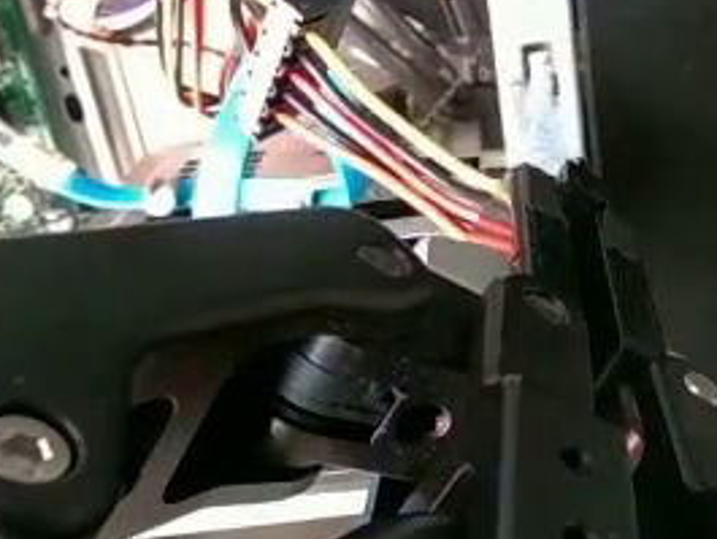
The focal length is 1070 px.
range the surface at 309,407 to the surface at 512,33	7.9 cm
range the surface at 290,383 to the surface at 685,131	8.4 cm
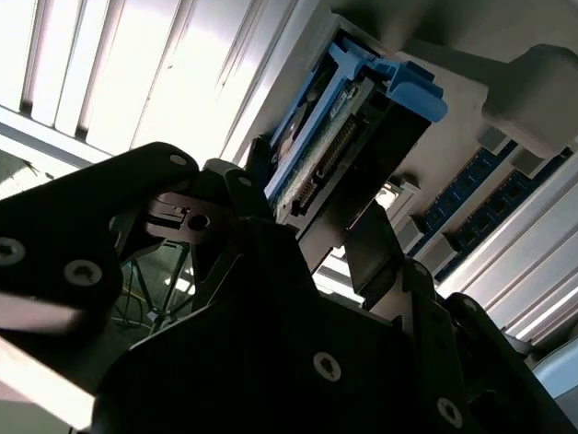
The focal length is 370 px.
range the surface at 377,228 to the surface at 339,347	7.3 cm
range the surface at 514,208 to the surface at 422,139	8.5 cm
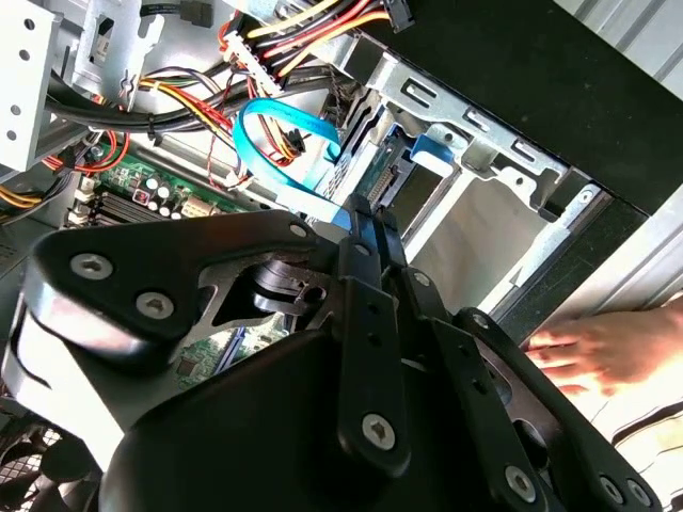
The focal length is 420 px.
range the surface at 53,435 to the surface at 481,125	39.9 cm
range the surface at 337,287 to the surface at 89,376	5.5 cm
